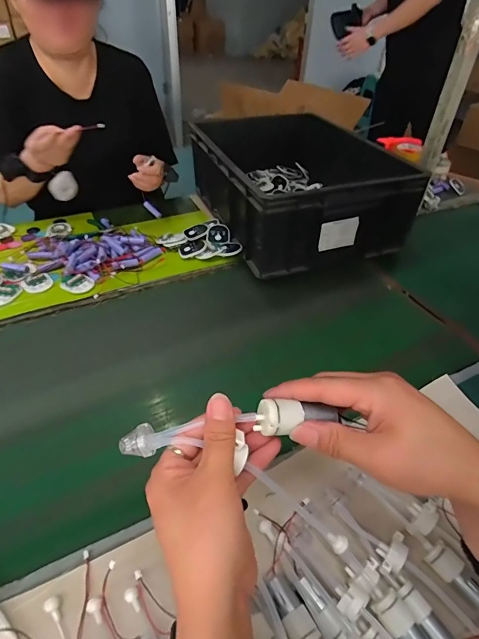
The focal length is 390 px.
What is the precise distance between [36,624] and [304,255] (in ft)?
2.094

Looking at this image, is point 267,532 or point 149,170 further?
point 149,170

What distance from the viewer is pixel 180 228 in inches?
37.65

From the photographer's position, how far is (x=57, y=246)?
803 millimetres

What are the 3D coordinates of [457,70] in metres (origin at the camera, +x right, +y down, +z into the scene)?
(0.443, -0.505, 0.785)

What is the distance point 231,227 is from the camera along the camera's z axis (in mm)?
864

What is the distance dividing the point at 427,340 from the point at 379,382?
503 mm

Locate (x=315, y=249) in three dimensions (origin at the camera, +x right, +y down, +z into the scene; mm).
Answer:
(146, -135, 745)

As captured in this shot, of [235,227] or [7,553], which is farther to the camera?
[235,227]

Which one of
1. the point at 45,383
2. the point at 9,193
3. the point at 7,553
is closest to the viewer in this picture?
the point at 7,553

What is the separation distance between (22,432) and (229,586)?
0.472m

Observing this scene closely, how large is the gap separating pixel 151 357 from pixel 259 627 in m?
0.437

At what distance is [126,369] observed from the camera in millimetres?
668

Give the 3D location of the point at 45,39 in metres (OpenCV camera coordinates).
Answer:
(-0.432, -0.623, 0.863)

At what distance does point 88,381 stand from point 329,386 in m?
0.493

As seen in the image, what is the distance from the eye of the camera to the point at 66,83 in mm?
913

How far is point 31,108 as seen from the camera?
0.914 meters

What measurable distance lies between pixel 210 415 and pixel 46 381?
458 mm

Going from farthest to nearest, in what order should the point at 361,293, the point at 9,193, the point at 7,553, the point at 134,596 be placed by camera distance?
the point at 9,193
the point at 361,293
the point at 7,553
the point at 134,596

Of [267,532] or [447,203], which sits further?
[447,203]

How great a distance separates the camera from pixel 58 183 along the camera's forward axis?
2.511 feet

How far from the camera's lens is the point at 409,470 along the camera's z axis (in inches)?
9.90

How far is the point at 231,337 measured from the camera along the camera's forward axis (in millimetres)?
662
